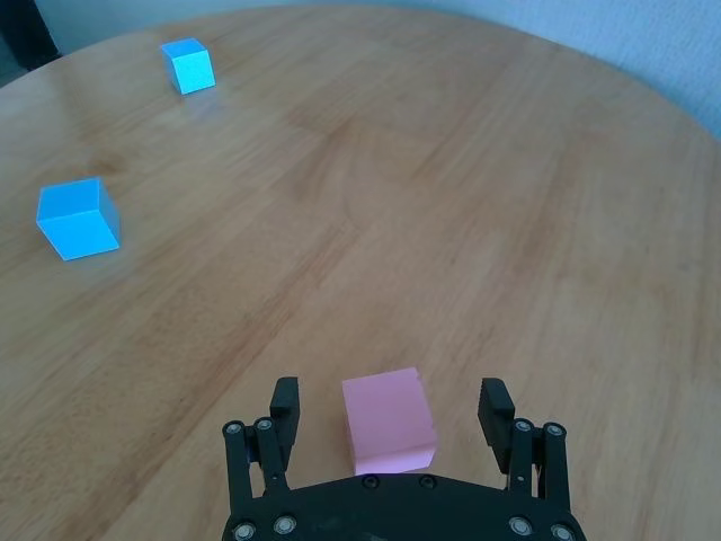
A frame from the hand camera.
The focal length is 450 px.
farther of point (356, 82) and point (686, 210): Point (356, 82).
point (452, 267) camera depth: 25 centimeters.
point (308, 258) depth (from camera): 25 centimeters.
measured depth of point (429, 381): 20 centimeters.
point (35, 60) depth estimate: 197 centimeters.
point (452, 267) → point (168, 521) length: 18 centimeters.
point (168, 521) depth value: 17 centimeters.
